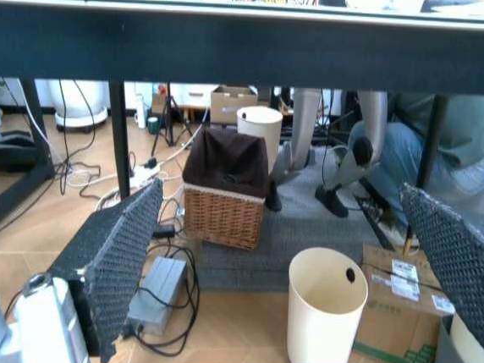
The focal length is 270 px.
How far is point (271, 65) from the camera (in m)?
0.224
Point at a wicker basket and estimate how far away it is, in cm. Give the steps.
Position in the image: (226, 207)
Edge pixels: (186, 211), (260, 225)
Apparent size = √((260 - 186)² + (225 - 211)²) = 75 px
Real size ≈ 29.0 cm
Distance = focal length × real size / apparent size = 270 × 29.0 / 75 = 104.4 cm
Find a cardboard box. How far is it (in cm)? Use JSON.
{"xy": [402, 305], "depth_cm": 81.7}
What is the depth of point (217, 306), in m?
1.049
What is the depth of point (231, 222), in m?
1.075
